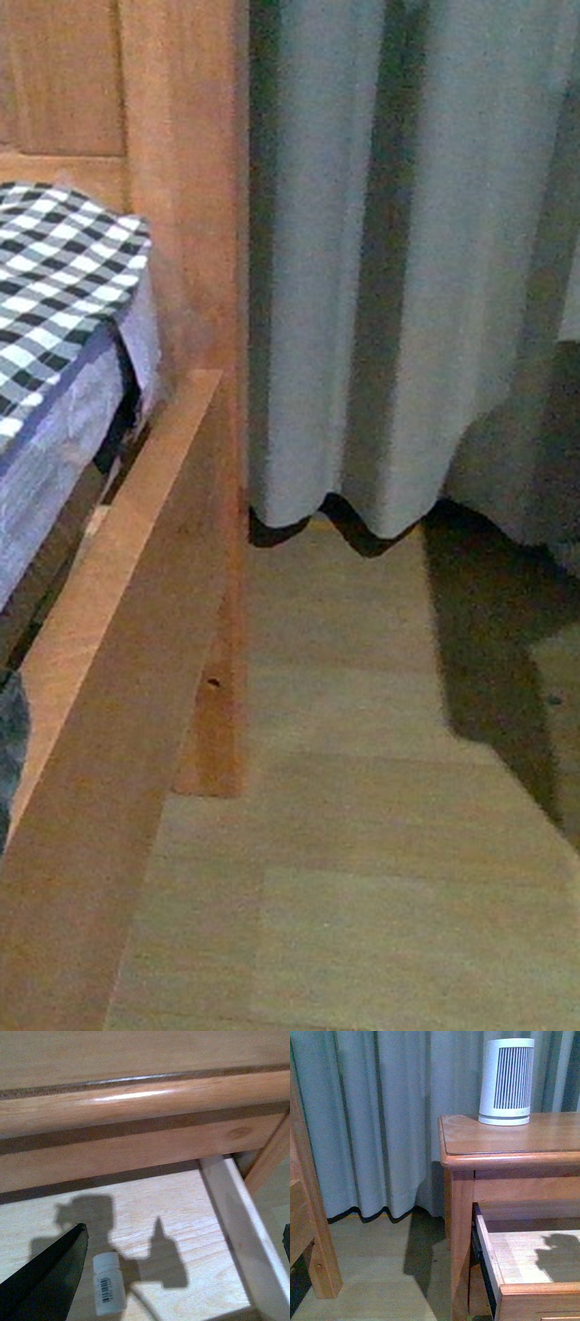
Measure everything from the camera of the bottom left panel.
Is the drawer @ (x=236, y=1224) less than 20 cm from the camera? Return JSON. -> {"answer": false}
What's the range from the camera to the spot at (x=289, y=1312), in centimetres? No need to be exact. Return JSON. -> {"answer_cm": 19}
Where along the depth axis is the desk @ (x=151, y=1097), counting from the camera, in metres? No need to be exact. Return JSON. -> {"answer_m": 0.13}
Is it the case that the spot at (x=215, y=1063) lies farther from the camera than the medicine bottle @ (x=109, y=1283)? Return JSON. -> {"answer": false}
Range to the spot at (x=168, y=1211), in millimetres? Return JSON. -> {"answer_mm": 312}
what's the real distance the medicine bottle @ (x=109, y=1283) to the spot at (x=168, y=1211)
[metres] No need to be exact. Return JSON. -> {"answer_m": 0.12}
